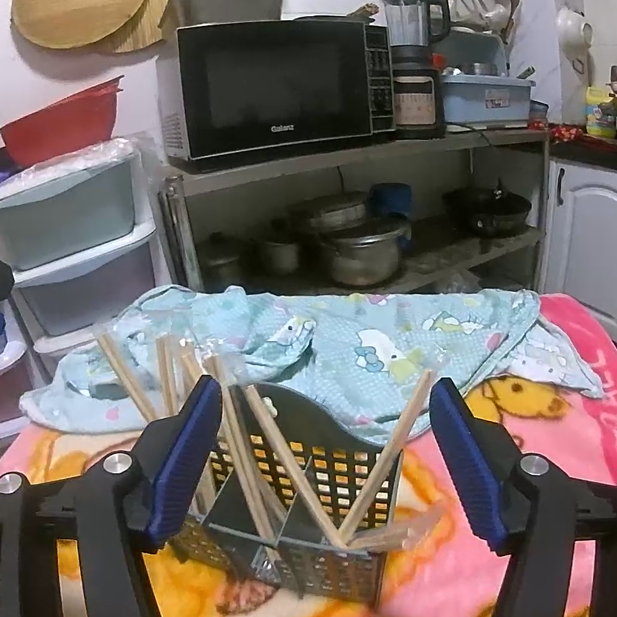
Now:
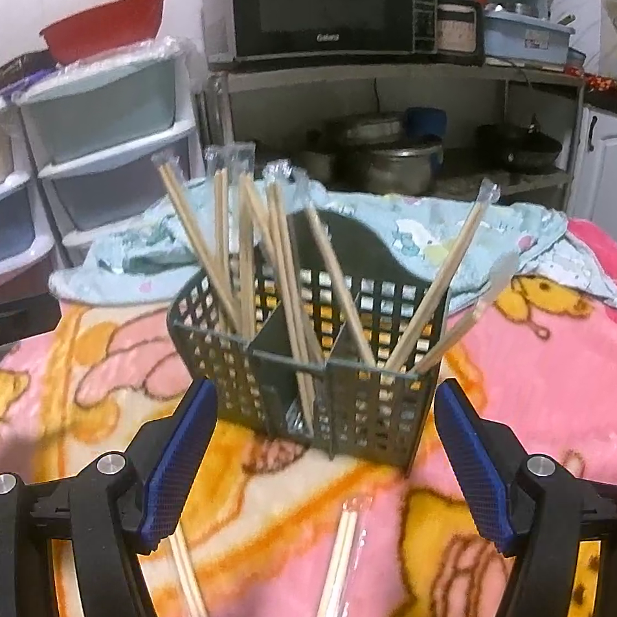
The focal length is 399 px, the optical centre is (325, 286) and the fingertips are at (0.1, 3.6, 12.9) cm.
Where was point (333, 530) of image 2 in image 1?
out of view
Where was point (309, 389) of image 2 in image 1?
[270, 549]
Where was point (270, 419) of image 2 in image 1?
[237, 568]
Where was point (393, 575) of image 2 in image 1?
out of view
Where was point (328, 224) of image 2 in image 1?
[272, 399]
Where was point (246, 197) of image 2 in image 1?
[188, 371]
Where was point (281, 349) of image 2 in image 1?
[238, 516]
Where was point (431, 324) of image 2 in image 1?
[387, 480]
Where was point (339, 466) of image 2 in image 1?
[308, 606]
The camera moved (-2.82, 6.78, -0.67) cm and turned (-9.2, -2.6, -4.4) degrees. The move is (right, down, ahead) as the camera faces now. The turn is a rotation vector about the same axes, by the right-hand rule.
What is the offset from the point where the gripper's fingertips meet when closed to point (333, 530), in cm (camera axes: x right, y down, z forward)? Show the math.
Match in image 1: out of view, so can't triangulate
Depth by eye ~ 22.9 cm
Right of the camera ~ 0.5 cm
Down from the camera ~ 16.3 cm
From the fingertips = (right, down, depth) - fingertips = (0.5, 16.3, 22.9) - (0.1, 3.6, 12.9) = (0.4, 12.7, 10.0) cm
Would the fingertips close on that exact spot? no
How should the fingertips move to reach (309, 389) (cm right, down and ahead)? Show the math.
Match in image 1: (270, 549)
Lens distortion: too large to triangulate
Depth by eye ~ 25.7 cm
Right of the camera ~ -1.0 cm
Down from the camera ~ 6.8 cm
From the fingertips = (right, down, depth) - fingertips = (-1.0, 6.8, 25.7) - (0.1, 3.6, 12.9) = (-1.1, 3.2, 12.8) cm
Would the fingertips close on that exact spot? no
